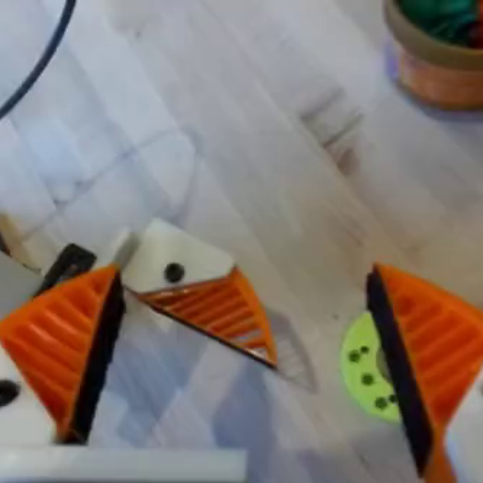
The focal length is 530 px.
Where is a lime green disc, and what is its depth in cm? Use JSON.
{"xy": [367, 383], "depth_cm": 40.0}
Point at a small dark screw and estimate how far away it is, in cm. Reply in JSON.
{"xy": [174, 273], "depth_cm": 28.0}
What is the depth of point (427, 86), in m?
0.411
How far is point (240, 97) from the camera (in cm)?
49.1
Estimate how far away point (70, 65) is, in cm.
53.7
